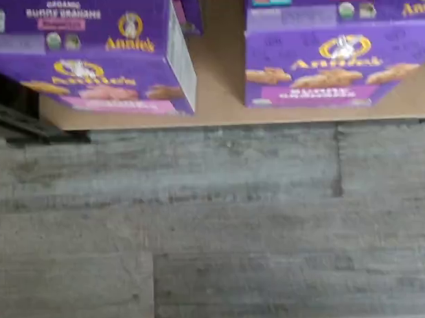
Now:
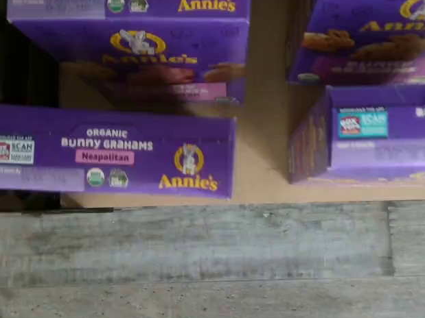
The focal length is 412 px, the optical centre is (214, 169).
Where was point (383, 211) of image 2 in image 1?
[333, 140]
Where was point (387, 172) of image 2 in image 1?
[299, 48]
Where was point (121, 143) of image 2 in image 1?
[75, 16]
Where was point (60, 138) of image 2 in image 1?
[25, 13]
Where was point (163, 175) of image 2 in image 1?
[110, 42]
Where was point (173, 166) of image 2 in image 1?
[117, 34]
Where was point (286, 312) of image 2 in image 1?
[246, 230]
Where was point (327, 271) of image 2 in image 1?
[282, 194]
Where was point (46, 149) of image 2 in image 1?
[14, 22]
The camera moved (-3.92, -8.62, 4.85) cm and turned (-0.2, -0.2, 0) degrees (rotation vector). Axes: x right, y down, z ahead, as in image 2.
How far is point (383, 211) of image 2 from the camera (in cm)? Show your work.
Match in image 1: (333, 140)
Lens distortion: small
Without the rotation = (333, 140) rotated by (0.2, 0.2, 0) degrees = (335, 139)
Parallax in y = 139 - 211 = -72 px
Pixels from centre = 139 - 169 = -30 px
Depth = (focal length × move down - pixels from centre × move ahead) / parallax = (412 × (-8.62) - (-30) × 4.85) / (-72) = (-3551.44 - (-145.5)) / (-72) = -3405.94 / (-72) = 47.3 cm
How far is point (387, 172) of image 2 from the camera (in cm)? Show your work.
Match in image 1: (299, 48)
Lens distortion: small
Without the rotation = (299, 48) rotated by (0.2, 0.2, 0) degrees = (301, 46)
Parallax in y = 46 - 172 = -126 px
Pixels from centre = 46 - 169 = -123 px
Depth = (focal length × move down - pixels from centre × move ahead) / parallax = (412 × (-8.62) - (-123) × 4.85) / (-126) = (-3551.44 - (-596.55)) / (-126) = -2954.89 / (-126) = 23.5 cm
